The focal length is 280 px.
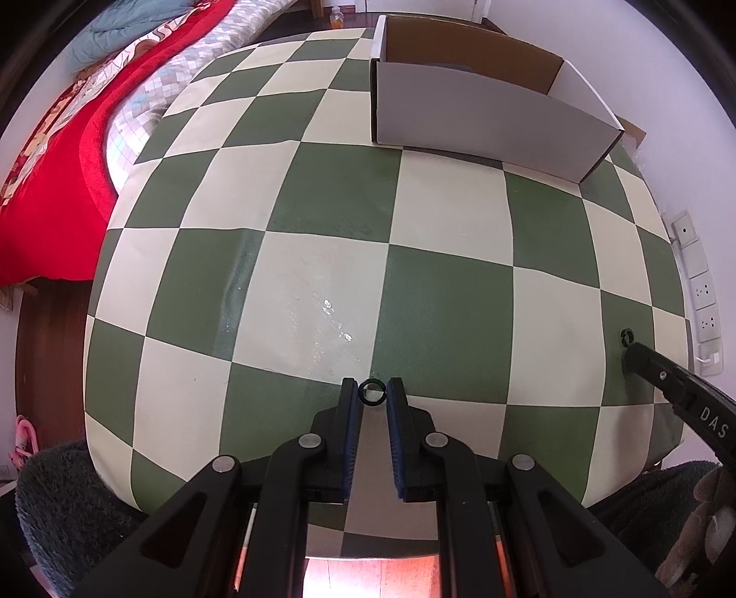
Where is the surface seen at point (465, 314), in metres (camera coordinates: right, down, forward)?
(0.051, 0.002, 0.147)

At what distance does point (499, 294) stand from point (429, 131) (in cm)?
11.7

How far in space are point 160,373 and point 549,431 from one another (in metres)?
0.238

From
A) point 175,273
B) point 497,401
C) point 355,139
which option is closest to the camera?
point 497,401

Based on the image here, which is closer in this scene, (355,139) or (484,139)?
(484,139)

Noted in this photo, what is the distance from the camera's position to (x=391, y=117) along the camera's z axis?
0.493 feet

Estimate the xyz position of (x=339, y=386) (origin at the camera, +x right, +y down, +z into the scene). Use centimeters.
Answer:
(-1.5, 3.8, 13.8)

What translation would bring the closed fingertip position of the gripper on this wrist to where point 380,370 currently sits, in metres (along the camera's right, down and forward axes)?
(0.005, -0.005, 0.009)

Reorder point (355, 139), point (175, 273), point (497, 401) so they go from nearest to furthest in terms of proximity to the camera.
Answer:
1. point (497, 401)
2. point (175, 273)
3. point (355, 139)

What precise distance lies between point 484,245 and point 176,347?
19.9 centimetres

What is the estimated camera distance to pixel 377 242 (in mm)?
157

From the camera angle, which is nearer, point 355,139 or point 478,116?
point 478,116

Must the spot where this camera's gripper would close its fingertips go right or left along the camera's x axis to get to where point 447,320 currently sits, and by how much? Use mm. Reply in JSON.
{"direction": "right", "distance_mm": 41}

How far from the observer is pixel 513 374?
0.453 ft

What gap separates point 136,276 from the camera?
15.6 cm

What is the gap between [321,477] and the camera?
67 millimetres

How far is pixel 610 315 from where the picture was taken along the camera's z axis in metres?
0.145

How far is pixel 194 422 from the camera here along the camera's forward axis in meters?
0.132

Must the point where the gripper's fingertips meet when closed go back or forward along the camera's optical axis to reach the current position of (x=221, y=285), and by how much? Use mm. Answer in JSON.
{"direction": "forward", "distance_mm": 22}

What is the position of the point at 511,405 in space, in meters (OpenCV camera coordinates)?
(0.077, 0.051, 0.134)

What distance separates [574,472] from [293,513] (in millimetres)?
172

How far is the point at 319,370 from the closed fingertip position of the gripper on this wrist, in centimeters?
2.8

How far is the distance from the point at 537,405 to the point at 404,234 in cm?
12.6

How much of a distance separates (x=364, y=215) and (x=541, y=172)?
0.149 metres

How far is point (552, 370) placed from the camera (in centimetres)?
13.7

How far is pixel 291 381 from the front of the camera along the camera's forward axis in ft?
0.456

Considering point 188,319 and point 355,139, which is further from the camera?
point 355,139
